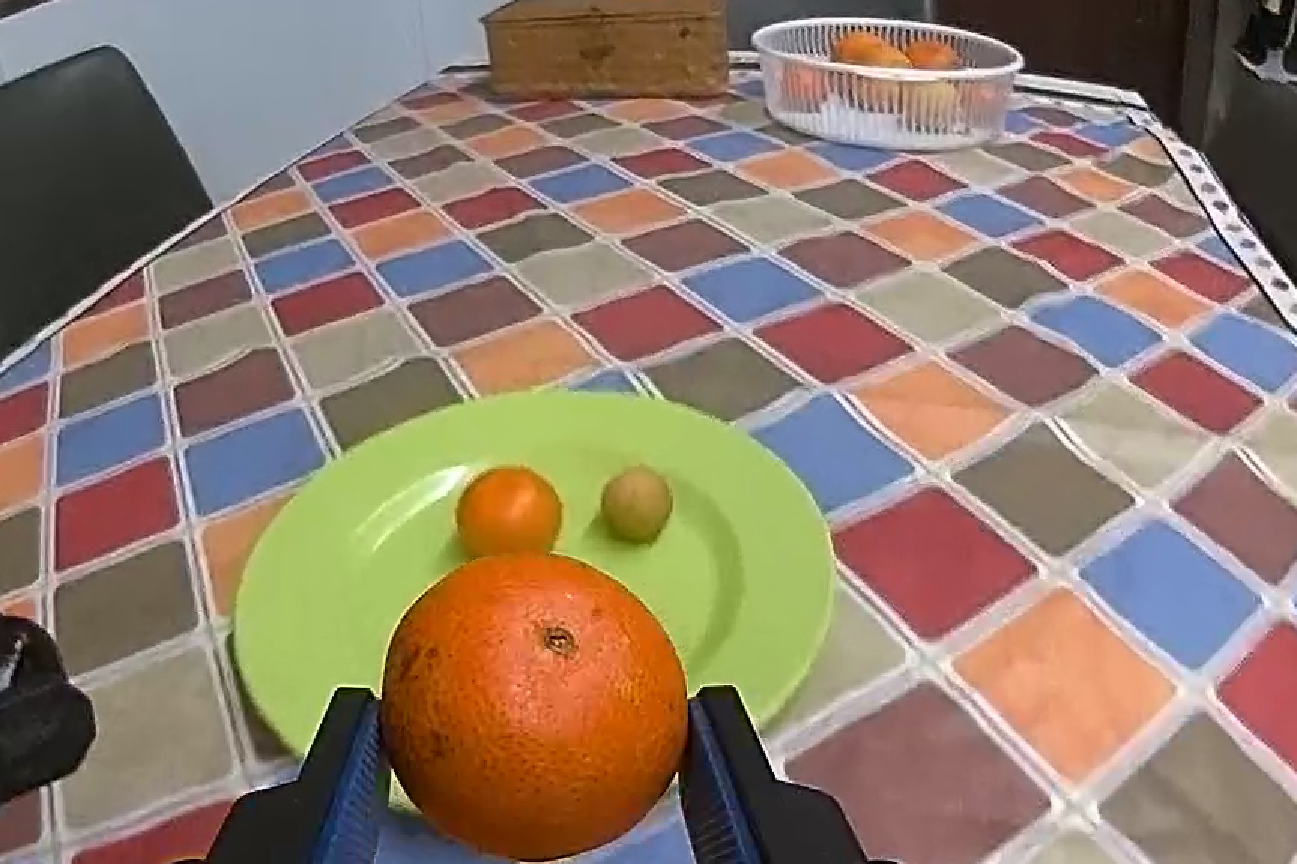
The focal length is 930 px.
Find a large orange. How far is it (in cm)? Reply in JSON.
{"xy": [532, 697], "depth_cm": 10.4}
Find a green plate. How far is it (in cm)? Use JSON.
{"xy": [741, 568], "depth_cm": 32.8}
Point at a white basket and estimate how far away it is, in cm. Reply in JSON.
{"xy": [882, 107], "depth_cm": 72.4}
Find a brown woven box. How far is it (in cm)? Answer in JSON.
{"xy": [650, 39], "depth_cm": 86.8}
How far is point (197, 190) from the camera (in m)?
1.20
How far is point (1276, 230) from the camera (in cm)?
52.2
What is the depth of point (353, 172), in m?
0.80
